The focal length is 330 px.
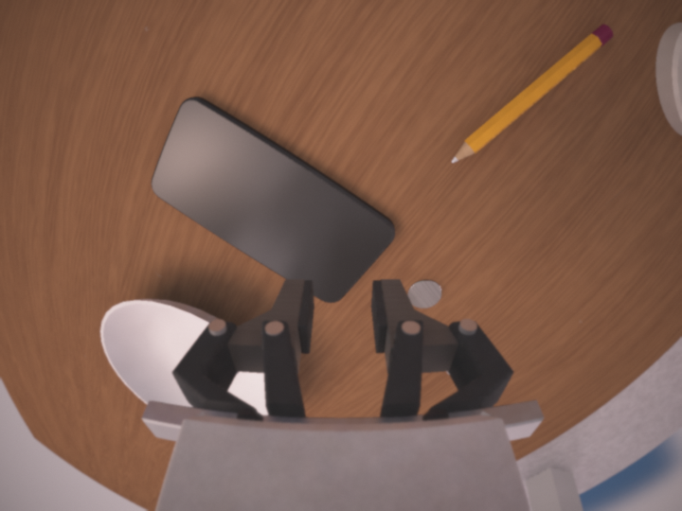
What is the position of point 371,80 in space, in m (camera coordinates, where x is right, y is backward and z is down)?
(0.017, -0.166, -0.096)

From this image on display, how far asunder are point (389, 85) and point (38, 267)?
40.2 cm

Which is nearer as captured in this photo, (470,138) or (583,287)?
(470,138)

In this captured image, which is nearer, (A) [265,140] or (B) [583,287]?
(A) [265,140]

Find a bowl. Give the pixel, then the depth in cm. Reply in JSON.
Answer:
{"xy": [159, 347], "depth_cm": 29.0}

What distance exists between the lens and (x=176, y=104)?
7.06 inches

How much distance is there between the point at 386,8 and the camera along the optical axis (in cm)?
14.4

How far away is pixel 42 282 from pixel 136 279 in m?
0.18

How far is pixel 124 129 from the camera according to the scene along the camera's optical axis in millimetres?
189

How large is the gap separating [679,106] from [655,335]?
244 mm

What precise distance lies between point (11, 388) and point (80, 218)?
2.694ft

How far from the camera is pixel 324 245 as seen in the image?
210mm

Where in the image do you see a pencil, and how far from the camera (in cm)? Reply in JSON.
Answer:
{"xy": [534, 92], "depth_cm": 14.8}

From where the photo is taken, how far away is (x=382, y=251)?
8.21 inches

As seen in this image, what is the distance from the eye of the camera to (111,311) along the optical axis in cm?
22.0

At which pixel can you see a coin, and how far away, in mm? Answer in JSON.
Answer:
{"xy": [424, 293], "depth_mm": 229}

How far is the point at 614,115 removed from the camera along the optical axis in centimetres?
15.1

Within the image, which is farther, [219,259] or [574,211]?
[219,259]

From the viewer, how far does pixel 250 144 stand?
0.18m

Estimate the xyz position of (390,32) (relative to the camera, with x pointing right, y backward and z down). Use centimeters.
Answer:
(2.7, -15.1, -12.1)

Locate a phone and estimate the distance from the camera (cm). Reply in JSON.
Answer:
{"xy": [268, 201], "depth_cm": 19.9}
